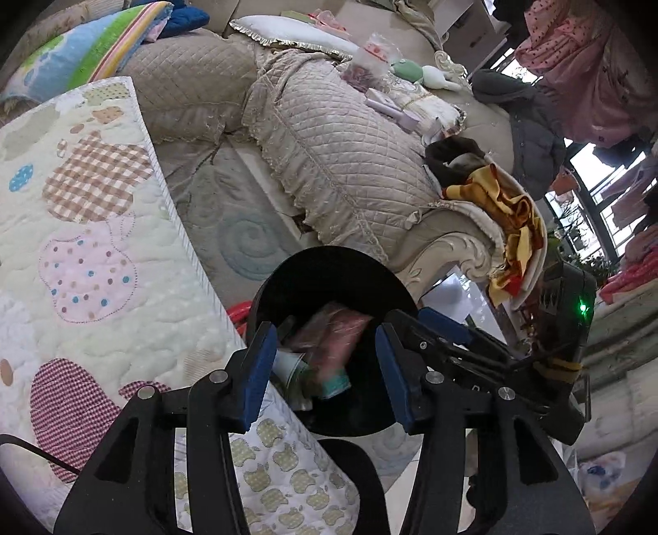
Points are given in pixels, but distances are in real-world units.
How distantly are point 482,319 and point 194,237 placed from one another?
1.434 metres

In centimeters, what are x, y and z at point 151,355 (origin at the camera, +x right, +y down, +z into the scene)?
(-11.8, 5.8, 13.4)

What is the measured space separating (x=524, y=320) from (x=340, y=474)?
1.976 meters

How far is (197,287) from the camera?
0.577 feet

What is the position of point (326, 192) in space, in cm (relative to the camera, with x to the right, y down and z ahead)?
(0.2, -23.0, 73.9)

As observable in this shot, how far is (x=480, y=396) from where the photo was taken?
0.067 m

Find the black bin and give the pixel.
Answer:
[296, 279]

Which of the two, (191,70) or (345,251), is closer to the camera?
(345,251)

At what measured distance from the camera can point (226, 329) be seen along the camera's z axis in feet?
0.570

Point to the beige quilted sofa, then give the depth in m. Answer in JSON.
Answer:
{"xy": [341, 148], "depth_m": 0.662}

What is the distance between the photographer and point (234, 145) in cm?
95.4

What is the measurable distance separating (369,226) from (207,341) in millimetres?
556

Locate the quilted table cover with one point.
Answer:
[94,254]

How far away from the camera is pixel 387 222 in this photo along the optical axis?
62.9 cm

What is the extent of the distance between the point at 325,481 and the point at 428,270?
583 millimetres

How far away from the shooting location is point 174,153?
2.572ft

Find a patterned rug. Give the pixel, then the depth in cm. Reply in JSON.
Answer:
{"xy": [242, 242], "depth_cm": 77.1}

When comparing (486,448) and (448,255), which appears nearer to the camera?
(486,448)

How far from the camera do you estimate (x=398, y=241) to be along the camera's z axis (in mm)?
647

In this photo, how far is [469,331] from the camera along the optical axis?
0.201 meters

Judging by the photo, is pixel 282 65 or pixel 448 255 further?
pixel 282 65
